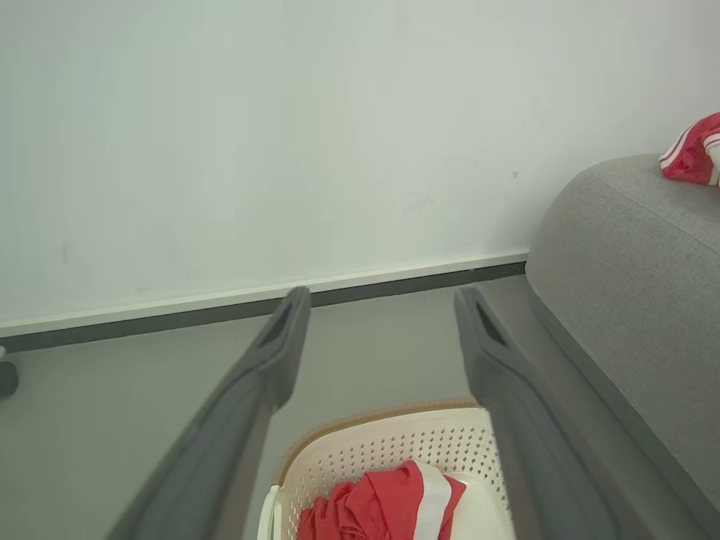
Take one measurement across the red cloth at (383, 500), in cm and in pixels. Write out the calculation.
True size ≈ 18.0 cm
Opposite edges: (316, 500), (458, 500)
Size in pixels = 458 - 316 = 142 px
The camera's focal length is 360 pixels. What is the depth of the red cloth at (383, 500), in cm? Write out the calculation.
Distance = focal length * true size / size in pixels = 360 * 18.0 / 142 = 45.6 cm
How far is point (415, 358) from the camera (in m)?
0.669
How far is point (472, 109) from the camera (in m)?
0.588
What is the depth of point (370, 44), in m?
0.496
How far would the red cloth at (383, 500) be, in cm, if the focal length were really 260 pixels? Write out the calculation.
Distance = focal length * true size / size in pixels = 260 * 18.0 / 142 = 33.0 cm
